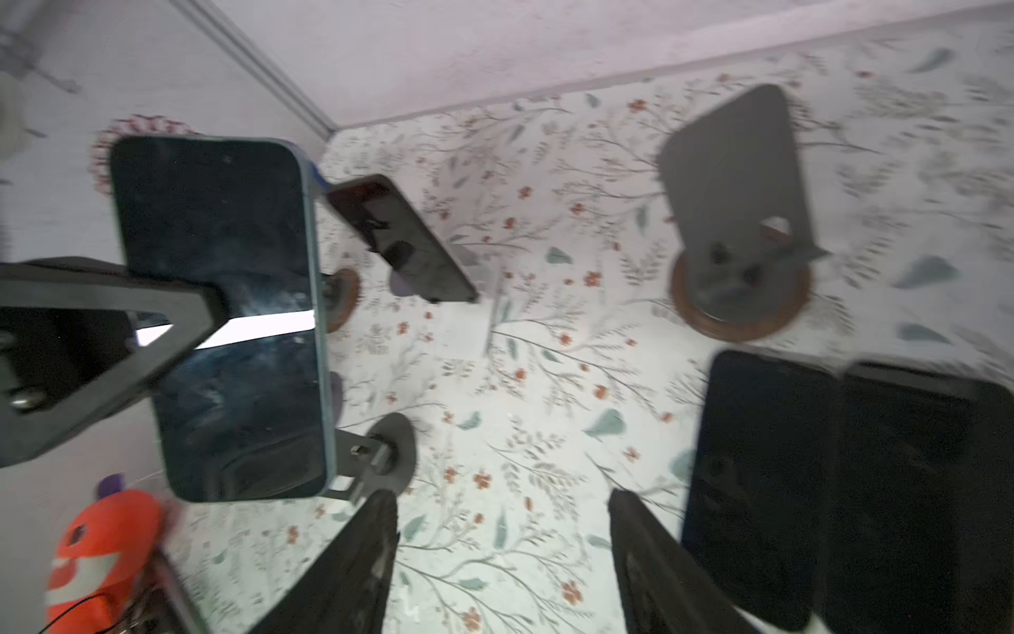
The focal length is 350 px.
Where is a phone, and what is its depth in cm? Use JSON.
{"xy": [367, 201], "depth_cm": 26.6}
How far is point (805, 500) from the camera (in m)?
0.213
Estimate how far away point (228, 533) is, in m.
0.453
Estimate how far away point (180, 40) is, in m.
0.570
